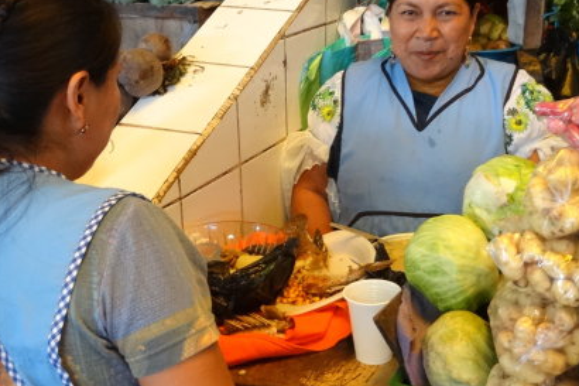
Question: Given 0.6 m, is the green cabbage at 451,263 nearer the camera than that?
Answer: no

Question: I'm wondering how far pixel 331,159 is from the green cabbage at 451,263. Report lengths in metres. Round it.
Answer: 0.9

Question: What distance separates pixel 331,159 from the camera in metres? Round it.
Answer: 2.2

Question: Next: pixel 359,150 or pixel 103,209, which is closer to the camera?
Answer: pixel 103,209

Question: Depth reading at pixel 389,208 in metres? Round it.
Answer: 2.2

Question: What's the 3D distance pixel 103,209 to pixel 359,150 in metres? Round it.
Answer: 1.1

